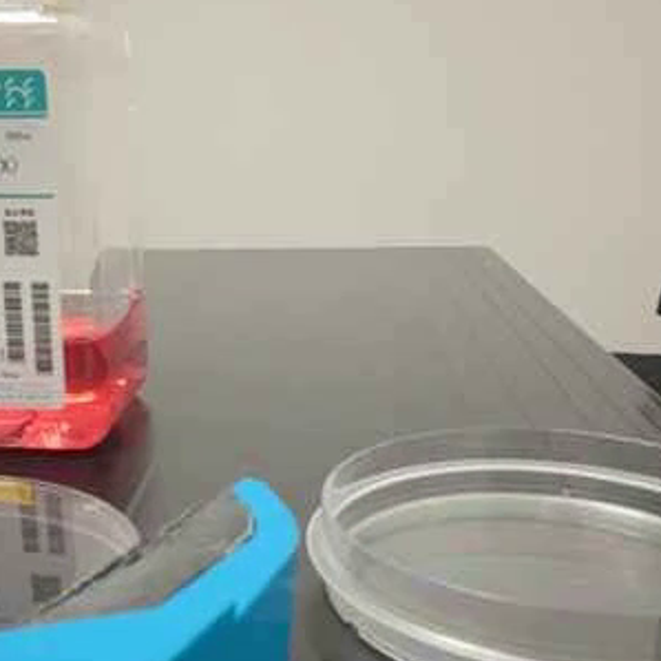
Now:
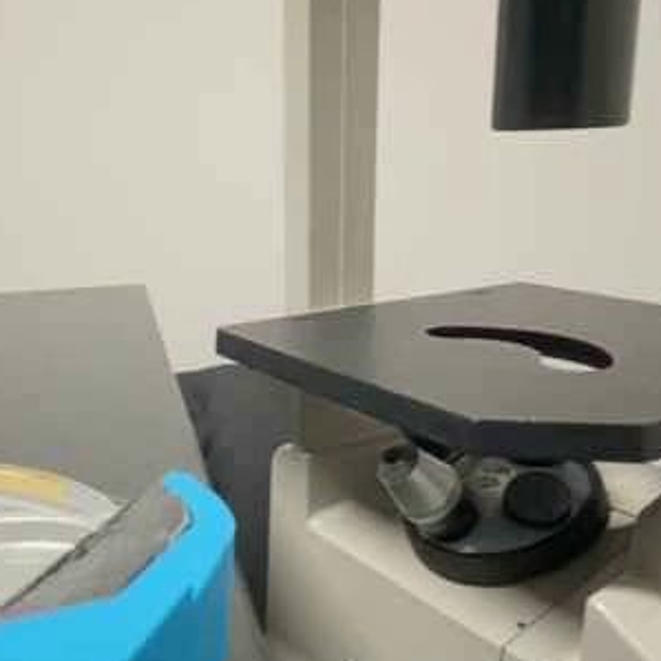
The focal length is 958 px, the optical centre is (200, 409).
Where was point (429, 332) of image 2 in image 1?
out of view
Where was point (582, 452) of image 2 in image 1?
out of view
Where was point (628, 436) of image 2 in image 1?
out of view
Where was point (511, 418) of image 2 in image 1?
out of view
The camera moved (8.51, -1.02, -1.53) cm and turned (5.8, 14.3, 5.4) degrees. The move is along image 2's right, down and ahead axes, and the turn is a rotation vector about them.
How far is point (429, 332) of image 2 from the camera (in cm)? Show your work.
In image 1: out of view, so can't triangulate
Estimated depth: about 39.7 cm
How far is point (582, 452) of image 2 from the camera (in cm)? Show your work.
In image 1: out of view, so can't triangulate
Estimated depth: about 26.8 cm
